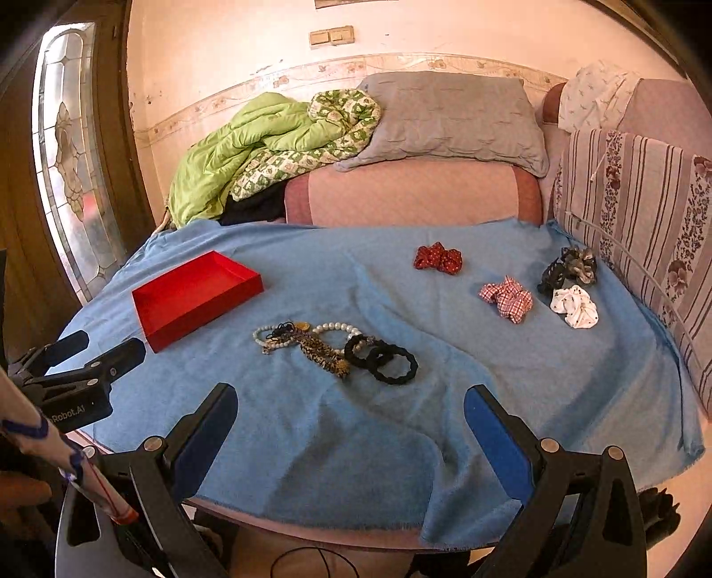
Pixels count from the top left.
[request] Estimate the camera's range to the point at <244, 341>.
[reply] 37.9 cm.
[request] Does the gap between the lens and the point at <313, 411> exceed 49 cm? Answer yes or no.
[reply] No.
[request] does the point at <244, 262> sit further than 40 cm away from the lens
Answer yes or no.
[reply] Yes.
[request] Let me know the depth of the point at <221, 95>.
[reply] 81.1 cm.
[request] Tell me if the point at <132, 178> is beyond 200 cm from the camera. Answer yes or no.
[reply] No.
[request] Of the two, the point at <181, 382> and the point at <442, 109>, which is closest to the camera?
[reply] The point at <181, 382>.
